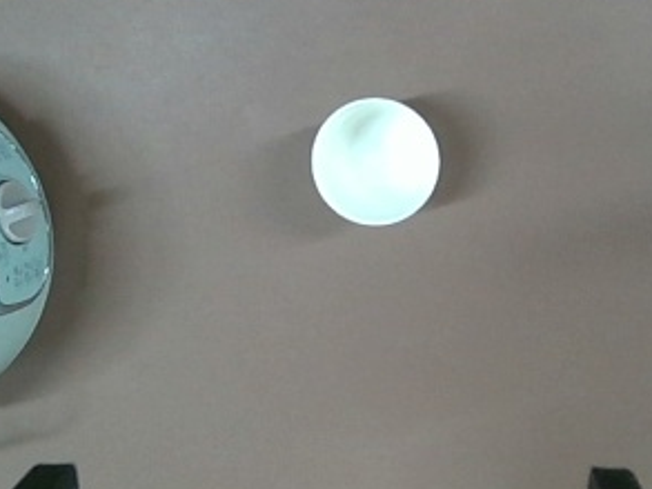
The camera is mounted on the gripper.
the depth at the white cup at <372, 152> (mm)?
roughly 559 millimetres
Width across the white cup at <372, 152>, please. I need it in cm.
roughly 8.0 centimetres
